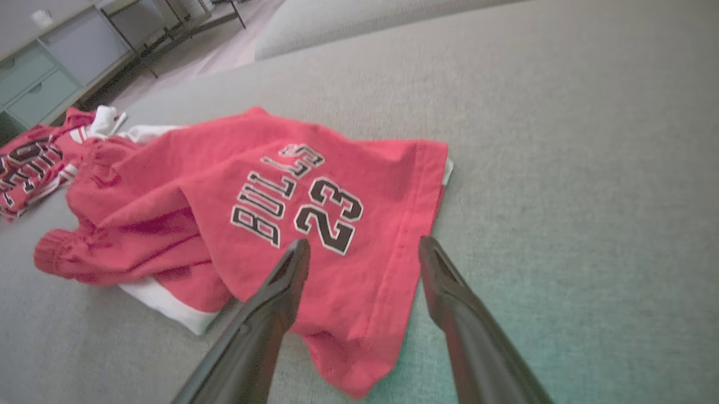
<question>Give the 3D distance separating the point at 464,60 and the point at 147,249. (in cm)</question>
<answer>28.7cm</answer>
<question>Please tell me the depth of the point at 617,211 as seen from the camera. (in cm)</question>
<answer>13.4cm</answer>
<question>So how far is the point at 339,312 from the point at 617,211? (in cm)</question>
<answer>14.7cm</answer>
